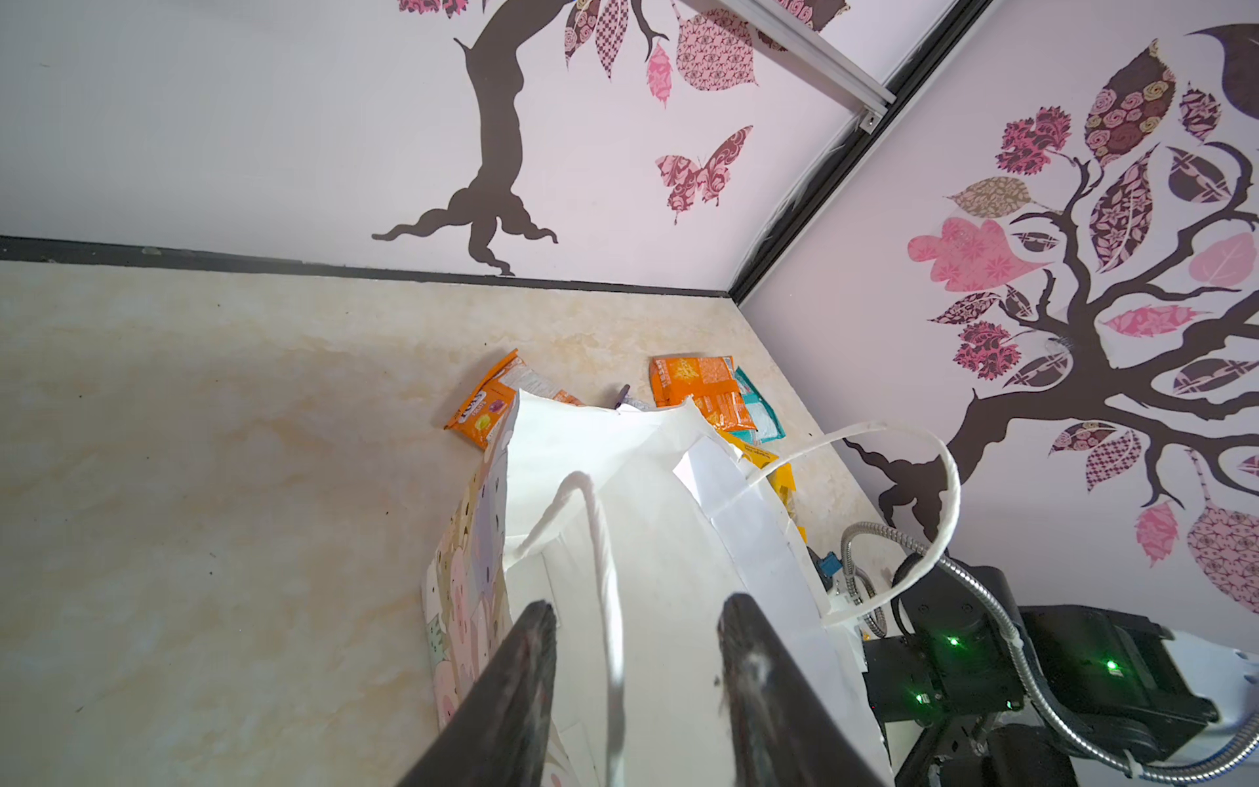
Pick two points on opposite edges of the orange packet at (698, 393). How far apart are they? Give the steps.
Real size ≈ 13.1 cm
Edge pixels: (653, 394), (739, 393)
Apparent size = √((739 − 653)² + (394 − 393)²) = 86 px
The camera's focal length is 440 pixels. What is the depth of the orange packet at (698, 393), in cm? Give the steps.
Depth = focal length × real size / apparent size = 440 × 13.1 / 86 = 67.0 cm
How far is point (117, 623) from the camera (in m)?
0.284
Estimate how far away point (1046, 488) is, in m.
0.661
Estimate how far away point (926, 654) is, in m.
0.346
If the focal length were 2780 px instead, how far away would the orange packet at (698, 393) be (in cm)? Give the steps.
Depth = focal length × real size / apparent size = 2780 × 13.1 / 86 = 423.5 cm
